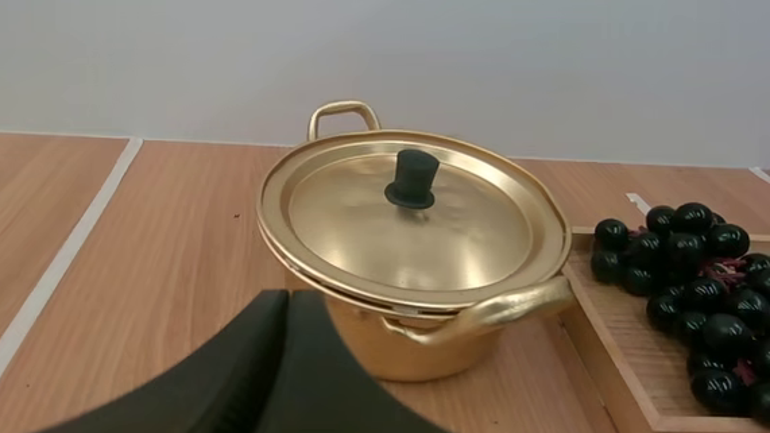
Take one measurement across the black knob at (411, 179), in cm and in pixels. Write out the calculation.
Actual size ≈ 3.2 cm
Opposite edges: (407, 207), (416, 149)
Size in pixels = √((416 − 407)² + (207 − 149)²) = 59 px
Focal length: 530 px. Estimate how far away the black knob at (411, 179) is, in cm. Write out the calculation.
Depth = focal length × actual size / size in pixels = 530 × 3.2 / 59 = 28.7 cm
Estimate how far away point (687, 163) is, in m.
0.526
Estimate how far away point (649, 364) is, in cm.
28.8
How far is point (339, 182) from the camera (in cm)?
31.0
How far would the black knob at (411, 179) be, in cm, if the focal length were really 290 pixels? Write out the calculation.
Depth = focal length × actual size / size in pixels = 290 × 3.2 / 59 = 15.7 cm
